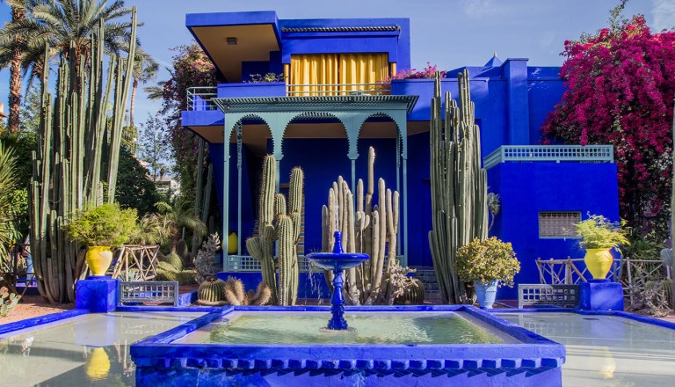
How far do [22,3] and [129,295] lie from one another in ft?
46.7

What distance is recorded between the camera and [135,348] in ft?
14.9

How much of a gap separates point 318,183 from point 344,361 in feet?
38.3

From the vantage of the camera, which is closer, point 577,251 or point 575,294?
point 575,294

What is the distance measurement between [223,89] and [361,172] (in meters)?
4.42

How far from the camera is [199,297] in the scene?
1115cm

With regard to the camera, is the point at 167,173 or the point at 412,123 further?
the point at 167,173

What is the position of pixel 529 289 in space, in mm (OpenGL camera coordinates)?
(3752, -1880, -11117)

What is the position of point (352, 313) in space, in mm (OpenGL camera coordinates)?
(224, -1749, -8297)

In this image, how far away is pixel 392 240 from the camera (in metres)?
10.7

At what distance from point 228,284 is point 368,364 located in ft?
22.3

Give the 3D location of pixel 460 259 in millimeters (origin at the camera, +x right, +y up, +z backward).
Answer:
(2253, -1195, -10383)

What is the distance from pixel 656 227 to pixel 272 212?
983 cm

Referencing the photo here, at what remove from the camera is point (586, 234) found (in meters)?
9.77

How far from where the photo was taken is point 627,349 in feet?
21.5

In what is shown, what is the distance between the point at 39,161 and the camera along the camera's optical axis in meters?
11.5

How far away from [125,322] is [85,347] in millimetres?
2240

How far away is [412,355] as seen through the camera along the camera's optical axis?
4.59 meters

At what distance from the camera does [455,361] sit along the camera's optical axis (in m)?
4.56

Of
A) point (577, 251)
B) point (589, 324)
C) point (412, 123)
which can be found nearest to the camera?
point (589, 324)

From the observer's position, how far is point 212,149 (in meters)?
16.8

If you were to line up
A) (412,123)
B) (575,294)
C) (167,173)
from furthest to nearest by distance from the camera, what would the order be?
1. (167,173)
2. (412,123)
3. (575,294)
